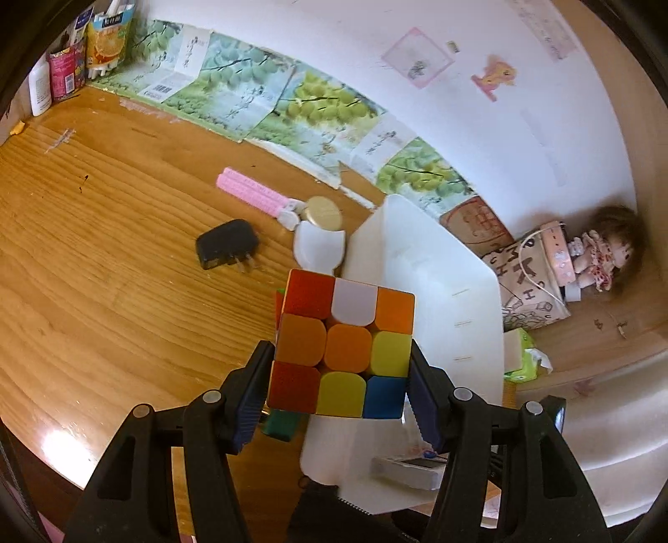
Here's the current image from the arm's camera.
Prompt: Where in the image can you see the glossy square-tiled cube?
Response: 344,348

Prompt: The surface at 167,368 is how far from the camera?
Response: 0.175 meters.

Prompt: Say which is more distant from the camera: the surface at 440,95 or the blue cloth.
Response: I don't see a blue cloth.

